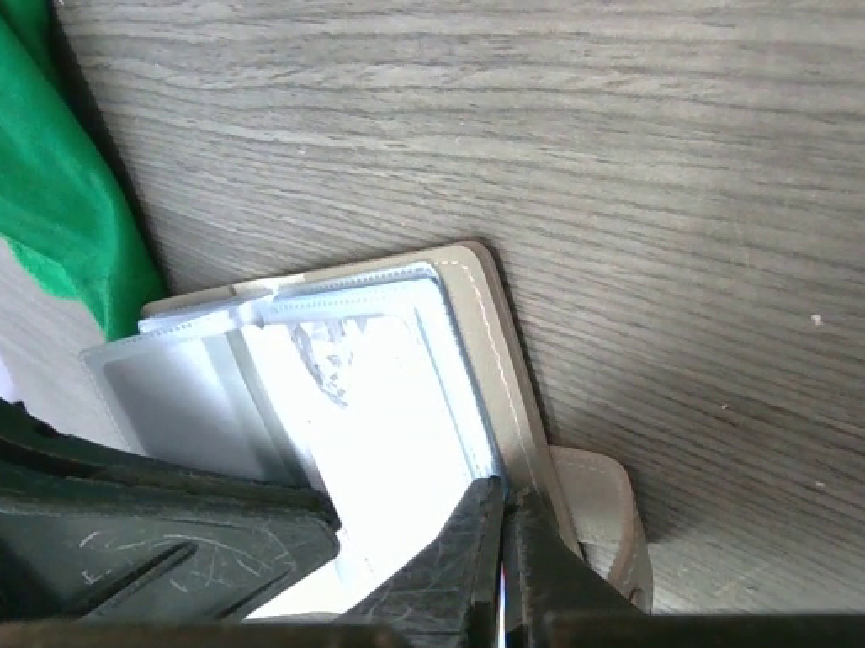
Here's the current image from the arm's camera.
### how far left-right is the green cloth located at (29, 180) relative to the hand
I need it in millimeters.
left: 144 millimeters

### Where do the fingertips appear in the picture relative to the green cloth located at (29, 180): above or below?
below

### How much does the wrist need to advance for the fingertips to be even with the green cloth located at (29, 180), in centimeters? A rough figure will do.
11 centimeters

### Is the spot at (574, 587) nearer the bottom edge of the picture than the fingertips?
yes

